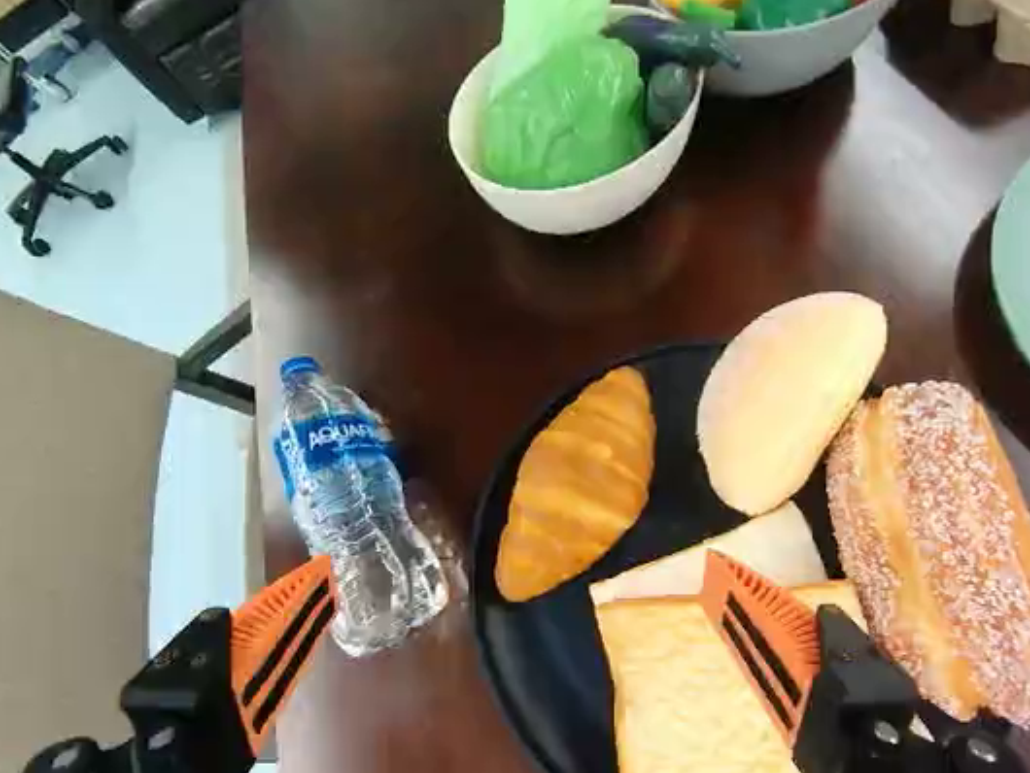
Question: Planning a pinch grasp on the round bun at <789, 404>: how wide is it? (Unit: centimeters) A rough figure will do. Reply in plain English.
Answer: Something like 6 centimetres.

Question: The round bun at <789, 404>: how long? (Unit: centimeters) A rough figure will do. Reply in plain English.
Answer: It's about 11 centimetres long.

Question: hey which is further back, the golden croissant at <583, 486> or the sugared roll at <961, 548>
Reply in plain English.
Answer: That's the golden croissant.

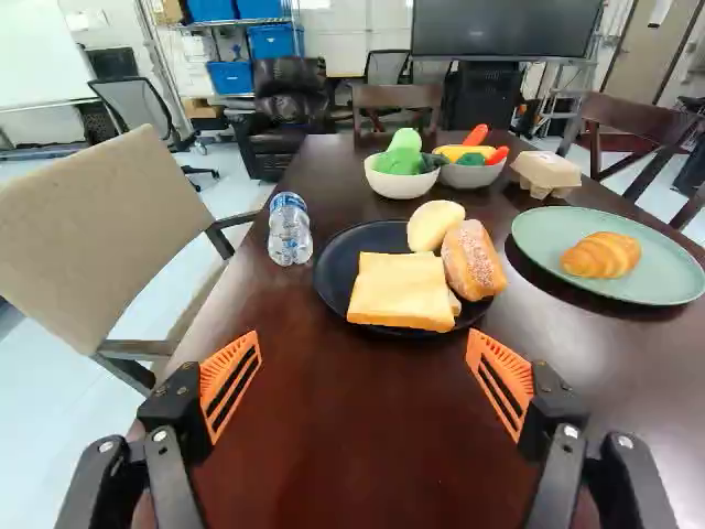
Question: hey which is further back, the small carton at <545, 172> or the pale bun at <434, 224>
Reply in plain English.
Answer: That's the small carton.

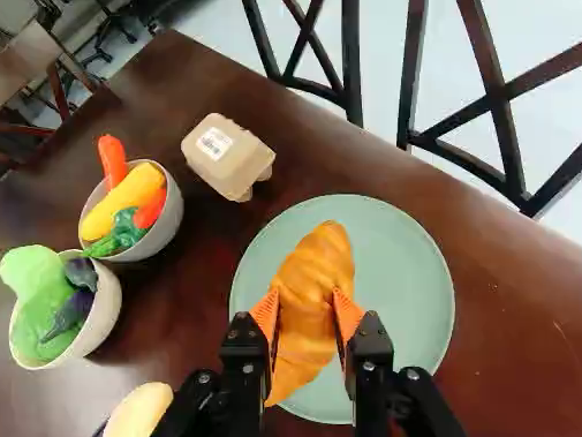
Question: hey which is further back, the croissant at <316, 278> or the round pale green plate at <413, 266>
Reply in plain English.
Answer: That's the round pale green plate.

